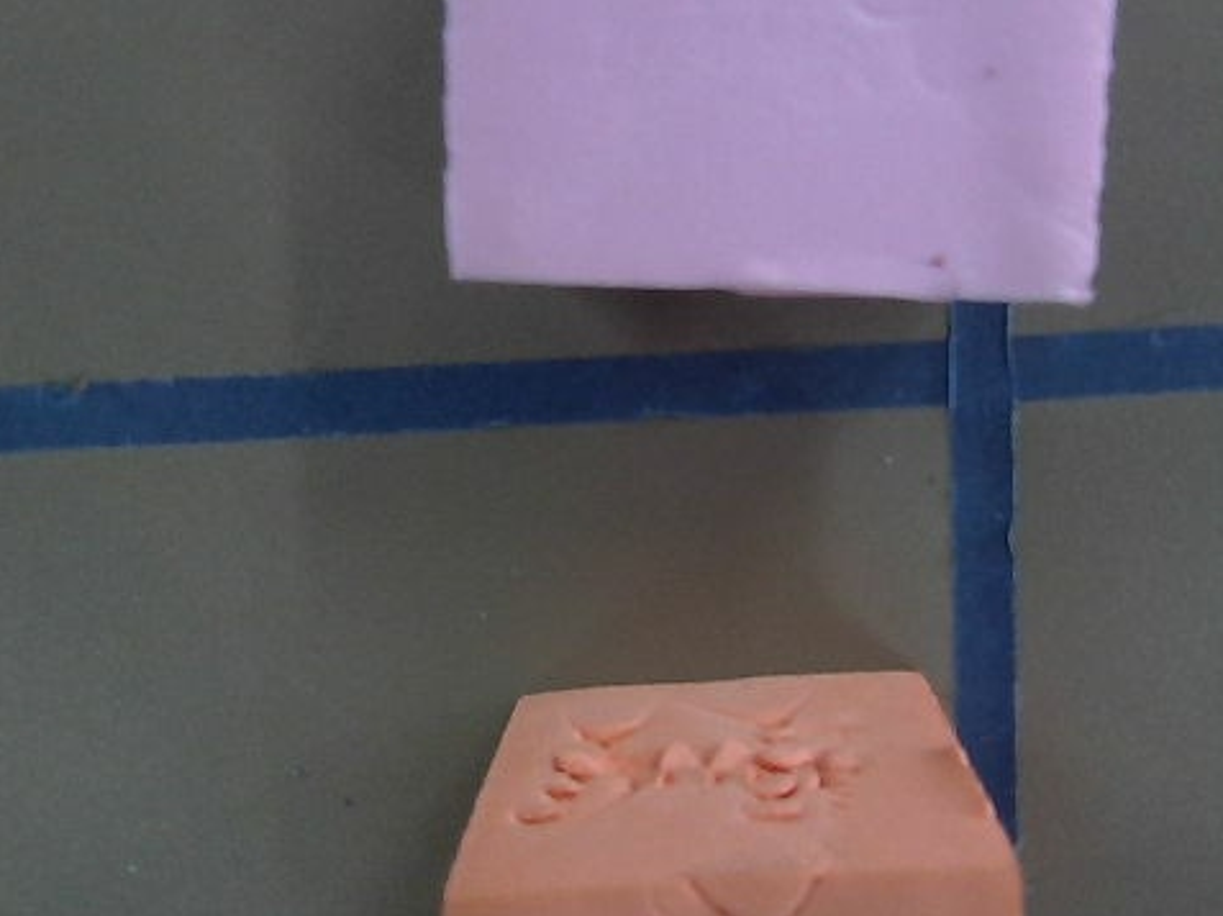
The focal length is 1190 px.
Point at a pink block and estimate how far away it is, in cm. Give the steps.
Location: (780, 42)
Edges: (447, 47), (1111, 47)
Span in pixels = 1111 − 447 = 664 px
Physical span ≈ 6.2 cm
Distance from the camera = focal length × physical span / span in pixels = 1190 × 6.2 / 664 = 11.1 cm
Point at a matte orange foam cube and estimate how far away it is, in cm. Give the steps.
Location: (762, 850)
Edges: (460, 848), (1011, 848)
Span in pixels = 1011 − 460 = 551 px
Physical span ≈ 5.9 cm
Distance from the camera = focal length × physical span / span in pixels = 1190 × 5.9 / 551 = 12.7 cm
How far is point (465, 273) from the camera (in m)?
0.11
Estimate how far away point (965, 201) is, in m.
0.11
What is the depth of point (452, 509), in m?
0.18
